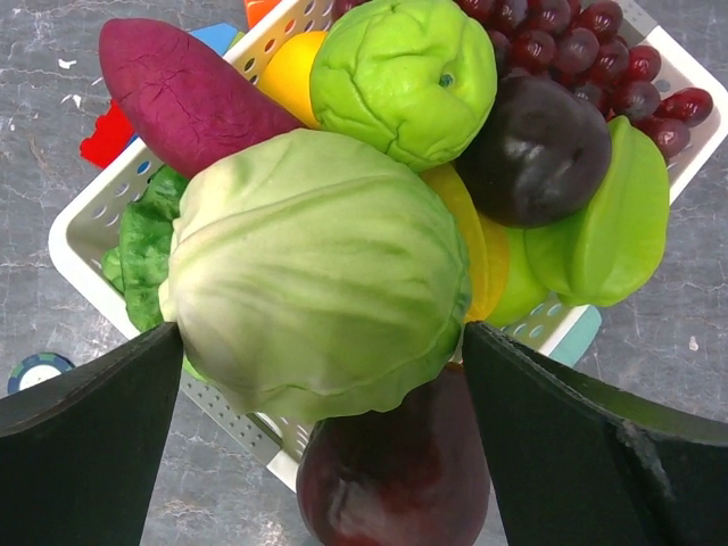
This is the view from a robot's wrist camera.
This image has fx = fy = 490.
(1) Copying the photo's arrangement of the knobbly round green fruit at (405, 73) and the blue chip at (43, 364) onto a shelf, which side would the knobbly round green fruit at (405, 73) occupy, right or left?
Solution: right
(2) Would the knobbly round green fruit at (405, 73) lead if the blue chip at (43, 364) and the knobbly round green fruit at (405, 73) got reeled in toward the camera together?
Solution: yes
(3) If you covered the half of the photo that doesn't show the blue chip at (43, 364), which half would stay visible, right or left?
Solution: left
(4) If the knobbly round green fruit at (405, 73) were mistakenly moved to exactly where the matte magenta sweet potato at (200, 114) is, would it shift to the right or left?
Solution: left
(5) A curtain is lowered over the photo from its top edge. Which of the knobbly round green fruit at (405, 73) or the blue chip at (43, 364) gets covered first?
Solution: the knobbly round green fruit
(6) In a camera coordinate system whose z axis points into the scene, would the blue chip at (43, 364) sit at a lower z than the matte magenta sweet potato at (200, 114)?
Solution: no
